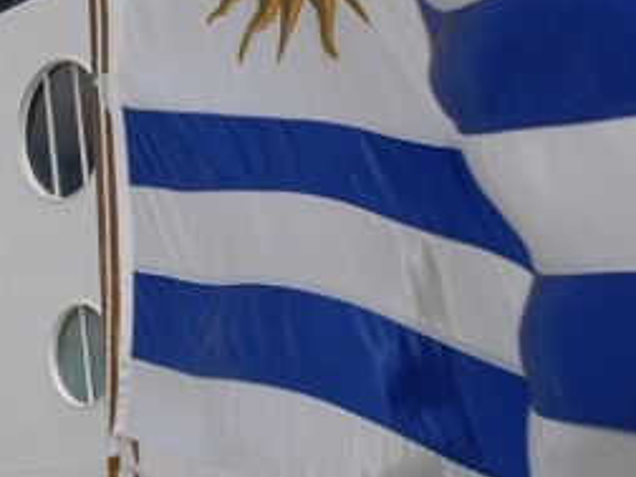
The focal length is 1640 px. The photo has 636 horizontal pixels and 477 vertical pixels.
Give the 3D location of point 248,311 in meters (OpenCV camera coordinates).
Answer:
(-0.18, 0.19, 4.22)

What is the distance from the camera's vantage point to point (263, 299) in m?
4.19

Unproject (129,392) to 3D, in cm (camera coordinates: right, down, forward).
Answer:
(-49, 40, 427)

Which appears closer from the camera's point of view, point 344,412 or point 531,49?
point 531,49

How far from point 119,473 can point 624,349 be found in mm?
1722

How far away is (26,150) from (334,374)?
635cm

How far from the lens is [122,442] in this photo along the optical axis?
4.20m

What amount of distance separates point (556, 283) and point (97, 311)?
6724mm

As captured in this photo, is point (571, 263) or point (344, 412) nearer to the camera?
point (571, 263)

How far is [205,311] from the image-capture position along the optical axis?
169 inches

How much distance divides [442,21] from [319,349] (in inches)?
45.3

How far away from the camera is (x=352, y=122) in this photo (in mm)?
3976

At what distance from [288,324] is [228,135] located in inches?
20.1

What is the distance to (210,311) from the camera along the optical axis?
4290 mm

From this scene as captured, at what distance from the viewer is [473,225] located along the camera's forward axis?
3749mm

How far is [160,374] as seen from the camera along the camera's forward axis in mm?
4306

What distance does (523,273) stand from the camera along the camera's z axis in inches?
145

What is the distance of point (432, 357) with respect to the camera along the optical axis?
153 inches

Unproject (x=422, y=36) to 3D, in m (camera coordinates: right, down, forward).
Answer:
(0.24, -0.47, 3.86)

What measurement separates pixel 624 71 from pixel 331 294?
4.53 ft
